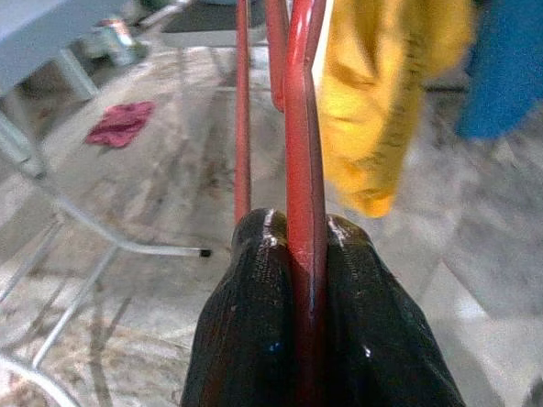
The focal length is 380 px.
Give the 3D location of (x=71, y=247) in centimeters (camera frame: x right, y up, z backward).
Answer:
(-61.1, -13.6, -113.7)

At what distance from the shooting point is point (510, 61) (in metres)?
0.862

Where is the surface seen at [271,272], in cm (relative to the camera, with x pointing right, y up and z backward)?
(0.0, -1.2, -6.4)

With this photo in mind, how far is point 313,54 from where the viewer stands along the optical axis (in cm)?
10.2

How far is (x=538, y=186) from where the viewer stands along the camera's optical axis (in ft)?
3.354

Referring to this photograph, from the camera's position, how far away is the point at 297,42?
101mm

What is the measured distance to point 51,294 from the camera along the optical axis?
102.9 cm

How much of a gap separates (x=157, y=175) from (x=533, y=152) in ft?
3.884

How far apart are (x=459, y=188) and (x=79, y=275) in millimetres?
1108

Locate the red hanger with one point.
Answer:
[303,126]

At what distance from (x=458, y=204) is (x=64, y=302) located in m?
1.103

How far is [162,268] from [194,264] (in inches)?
3.65

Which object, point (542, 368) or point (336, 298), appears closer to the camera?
point (336, 298)

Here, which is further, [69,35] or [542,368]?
[542,368]

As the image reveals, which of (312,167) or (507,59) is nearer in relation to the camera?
(312,167)

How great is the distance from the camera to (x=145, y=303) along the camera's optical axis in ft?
3.173

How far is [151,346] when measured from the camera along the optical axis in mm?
895

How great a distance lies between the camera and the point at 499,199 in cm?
101.1
